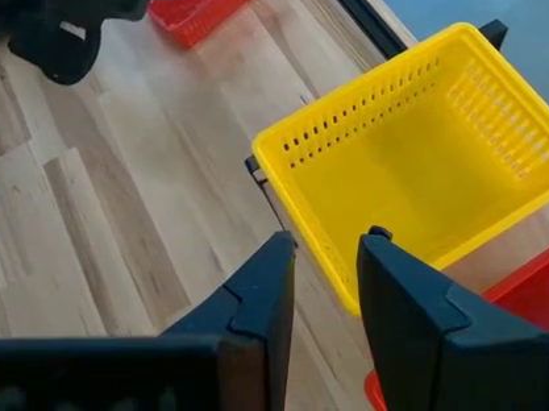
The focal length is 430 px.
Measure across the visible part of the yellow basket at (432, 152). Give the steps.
Actual span ≈ 12.1 cm
Edge pixels: (372, 70), (478, 246)
Apparent span = √((478 − 372)² + (246 − 70)²) = 205 px
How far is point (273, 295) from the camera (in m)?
0.070
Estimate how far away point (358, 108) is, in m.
0.281
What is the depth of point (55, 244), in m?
0.460
